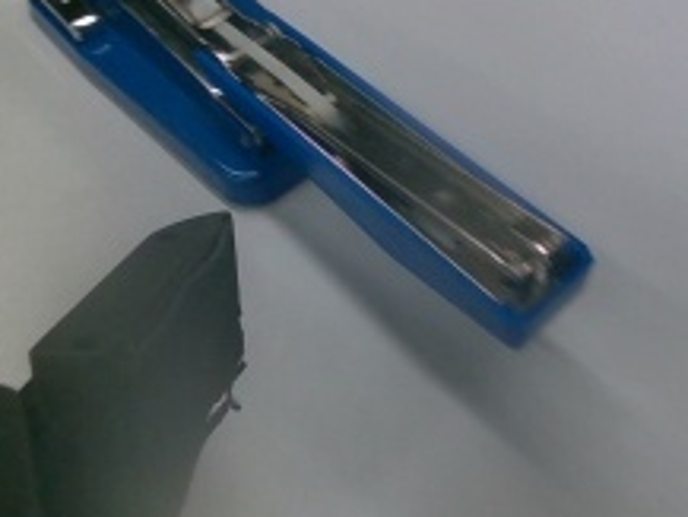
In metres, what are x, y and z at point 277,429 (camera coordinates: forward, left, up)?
(0.158, 0.014, -0.037)

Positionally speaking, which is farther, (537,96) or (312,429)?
(537,96)

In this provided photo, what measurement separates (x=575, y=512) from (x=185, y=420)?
3.77 inches

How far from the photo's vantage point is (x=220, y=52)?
0.182 m

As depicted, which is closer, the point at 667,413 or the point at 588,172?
the point at 667,413

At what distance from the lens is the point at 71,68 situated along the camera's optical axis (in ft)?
0.755

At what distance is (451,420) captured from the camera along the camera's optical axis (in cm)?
15.4

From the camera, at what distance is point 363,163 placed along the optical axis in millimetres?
155

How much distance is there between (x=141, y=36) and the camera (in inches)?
8.28

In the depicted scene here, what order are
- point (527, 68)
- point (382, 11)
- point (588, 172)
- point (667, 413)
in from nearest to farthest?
point (667, 413)
point (588, 172)
point (527, 68)
point (382, 11)

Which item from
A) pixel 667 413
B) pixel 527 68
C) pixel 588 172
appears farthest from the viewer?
pixel 527 68

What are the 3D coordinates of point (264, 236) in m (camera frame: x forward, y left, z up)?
(0.187, 0.020, 0.006)

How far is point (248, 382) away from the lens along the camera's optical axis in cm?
16.4

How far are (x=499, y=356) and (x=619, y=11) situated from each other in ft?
0.457

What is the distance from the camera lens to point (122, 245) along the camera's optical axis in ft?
0.620

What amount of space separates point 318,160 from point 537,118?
0.078 m

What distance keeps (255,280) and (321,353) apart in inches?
1.08

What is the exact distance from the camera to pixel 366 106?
0.165 m

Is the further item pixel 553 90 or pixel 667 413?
pixel 553 90

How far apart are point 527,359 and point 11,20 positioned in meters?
0.209

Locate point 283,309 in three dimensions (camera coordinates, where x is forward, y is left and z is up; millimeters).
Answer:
(174, 14, -12)

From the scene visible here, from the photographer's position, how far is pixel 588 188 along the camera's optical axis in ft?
0.609

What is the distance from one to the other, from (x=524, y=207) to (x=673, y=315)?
2.16 inches
